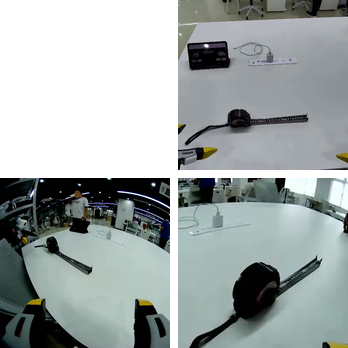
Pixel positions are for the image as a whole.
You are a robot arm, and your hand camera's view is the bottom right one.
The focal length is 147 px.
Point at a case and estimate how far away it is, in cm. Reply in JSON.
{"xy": [255, 289], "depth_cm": 21.3}
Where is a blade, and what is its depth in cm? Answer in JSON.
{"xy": [300, 274], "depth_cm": 35.6}
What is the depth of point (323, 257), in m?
0.477
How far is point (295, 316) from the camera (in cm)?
26.1
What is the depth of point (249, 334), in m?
0.226
